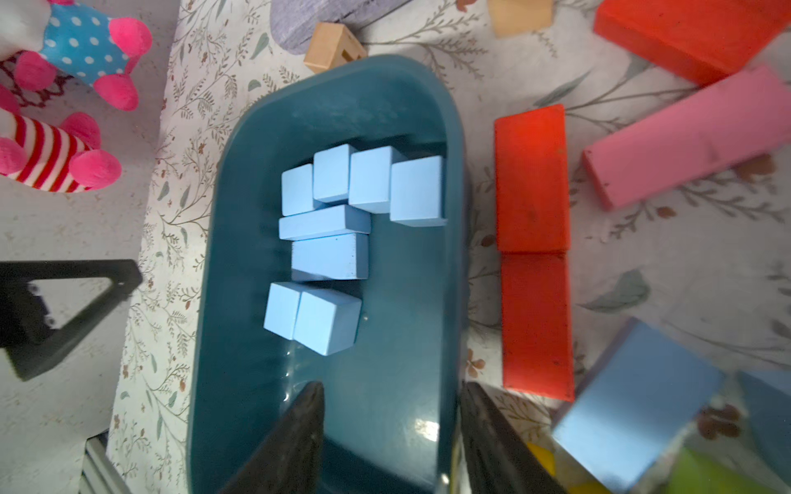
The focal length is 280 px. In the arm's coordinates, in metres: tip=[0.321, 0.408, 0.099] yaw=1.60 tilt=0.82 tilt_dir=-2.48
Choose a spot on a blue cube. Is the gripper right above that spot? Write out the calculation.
Blue cube: at (331, 161)
Going straight down, the gripper lands at: (463, 358)
Error right in the picture ~ -0.067 m
Error up in the picture ~ 0.109 m
Picture right, in the arm's axes = (cos(yaw), sin(yaw)) = (cos(1.60), sin(1.60)) = (-0.029, 1.000)
Picture up, in the arm's axes = (-sin(yaw), cos(yaw)) = (-1.000, -0.029)
Move = error right * picture right + error up * picture up = -0.067 * (-0.029, 1.000) + 0.109 * (-1.000, -0.029) = (-0.107, -0.070) m
Target = tip + move = (0.321, 0.408) + (-0.107, -0.070) = (0.214, 0.338) m
Distance to move = sqrt((-0.107)**2 + (-0.070)**2) = 0.128 m
Lined up (within 0.02 m)? 0.128 >= 0.02, so no
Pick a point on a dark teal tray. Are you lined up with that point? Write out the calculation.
Dark teal tray: at (377, 101)
Going straight down, the gripper lands at: (463, 358)
Error right in the picture ~ -0.026 m
Error up in the picture ~ 0.129 m
Picture right, in the arm's axes = (cos(yaw), sin(yaw)) = (cos(1.60), sin(1.60)) = (-0.029, 1.000)
Picture up, in the arm's axes = (-sin(yaw), cos(yaw)) = (-1.000, -0.029)
Move = error right * picture right + error up * picture up = -0.026 * (-0.029, 1.000) + 0.129 * (-1.000, -0.029) = (-0.128, -0.030) m
Target = tip + move = (0.321, 0.408) + (-0.128, -0.030) = (0.193, 0.378) m
Distance to move = sqrt((-0.128)**2 + (-0.030)**2) = 0.131 m
Lined up (within 0.02 m)? 0.131 >= 0.02, so no
